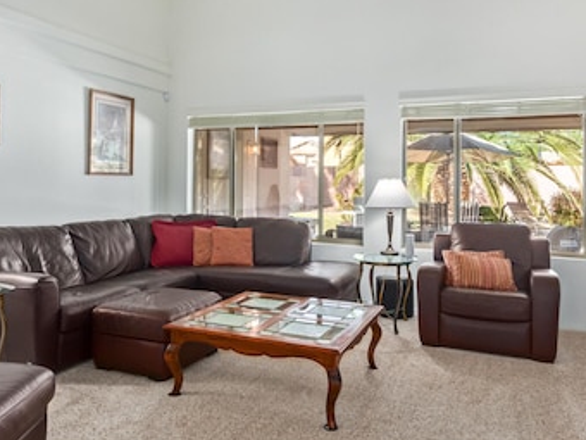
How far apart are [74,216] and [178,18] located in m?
2.70

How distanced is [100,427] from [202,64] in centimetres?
440

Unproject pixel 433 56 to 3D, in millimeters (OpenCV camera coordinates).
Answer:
(1311, -1556, 5231)

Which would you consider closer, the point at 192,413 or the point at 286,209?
the point at 192,413

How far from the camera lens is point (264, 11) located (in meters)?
5.78

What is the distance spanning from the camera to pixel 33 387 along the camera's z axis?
6.95 ft

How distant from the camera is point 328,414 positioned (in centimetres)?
278

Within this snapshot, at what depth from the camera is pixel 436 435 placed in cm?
278

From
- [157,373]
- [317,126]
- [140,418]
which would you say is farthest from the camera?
[317,126]

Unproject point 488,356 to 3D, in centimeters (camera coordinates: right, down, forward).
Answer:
(137, 96, 408)

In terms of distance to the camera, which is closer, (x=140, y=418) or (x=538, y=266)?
(x=140, y=418)

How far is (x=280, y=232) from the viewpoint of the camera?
5.31 metres

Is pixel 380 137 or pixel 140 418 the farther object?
pixel 380 137

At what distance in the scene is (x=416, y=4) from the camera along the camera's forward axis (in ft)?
17.2

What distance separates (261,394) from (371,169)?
2937 millimetres

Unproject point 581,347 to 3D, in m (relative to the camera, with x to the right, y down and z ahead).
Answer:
(2.17, 0.95, 4.41)

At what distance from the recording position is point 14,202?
4308 mm

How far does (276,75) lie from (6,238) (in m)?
3.24

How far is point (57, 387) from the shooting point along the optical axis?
3.20m

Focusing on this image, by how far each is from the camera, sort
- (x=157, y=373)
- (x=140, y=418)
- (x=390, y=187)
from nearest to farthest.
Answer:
1. (x=140, y=418)
2. (x=157, y=373)
3. (x=390, y=187)

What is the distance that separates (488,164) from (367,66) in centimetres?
149

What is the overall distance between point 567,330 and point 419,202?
1.66 m

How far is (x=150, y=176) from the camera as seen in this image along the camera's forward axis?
6052 mm
